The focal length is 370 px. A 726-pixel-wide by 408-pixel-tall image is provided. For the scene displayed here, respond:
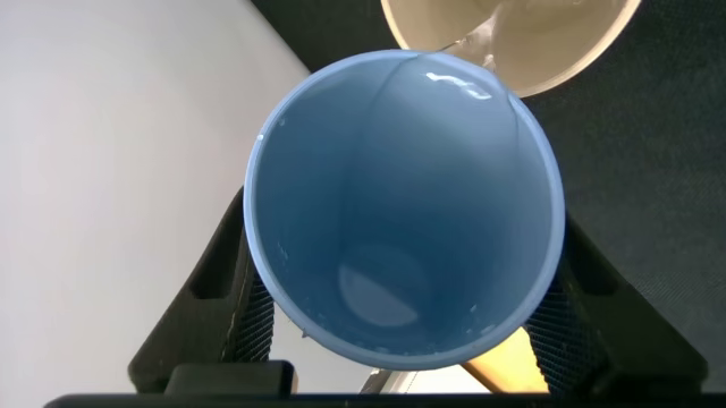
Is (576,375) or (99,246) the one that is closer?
(576,375)

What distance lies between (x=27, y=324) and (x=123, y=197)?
93mm

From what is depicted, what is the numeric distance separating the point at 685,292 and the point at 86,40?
435 mm

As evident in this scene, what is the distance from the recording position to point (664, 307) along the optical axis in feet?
0.83

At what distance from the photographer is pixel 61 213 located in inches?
9.10

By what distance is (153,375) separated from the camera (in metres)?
0.06

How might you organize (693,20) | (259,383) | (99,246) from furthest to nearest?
(99,246)
(693,20)
(259,383)

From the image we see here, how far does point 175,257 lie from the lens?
0.25 m

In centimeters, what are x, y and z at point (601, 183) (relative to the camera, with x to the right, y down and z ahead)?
(15.5, -1.2, 23.0)

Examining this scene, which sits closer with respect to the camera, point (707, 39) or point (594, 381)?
point (594, 381)

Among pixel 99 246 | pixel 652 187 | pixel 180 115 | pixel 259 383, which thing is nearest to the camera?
pixel 259 383

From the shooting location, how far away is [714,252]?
21.4 cm

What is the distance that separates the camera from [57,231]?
0.23 metres

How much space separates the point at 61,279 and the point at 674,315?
0.41m

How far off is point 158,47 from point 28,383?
0.24 m

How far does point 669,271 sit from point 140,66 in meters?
0.39

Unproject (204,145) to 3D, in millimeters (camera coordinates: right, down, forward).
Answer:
(-112, -42, 271)

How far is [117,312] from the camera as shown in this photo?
241 millimetres

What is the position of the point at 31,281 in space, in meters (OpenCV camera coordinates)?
(-0.202, 0.049, 0.226)

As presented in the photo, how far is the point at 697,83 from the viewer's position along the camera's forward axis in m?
0.18

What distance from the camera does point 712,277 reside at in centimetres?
22.3

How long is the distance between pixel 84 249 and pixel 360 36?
24.0 centimetres

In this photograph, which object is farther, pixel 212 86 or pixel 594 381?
pixel 212 86
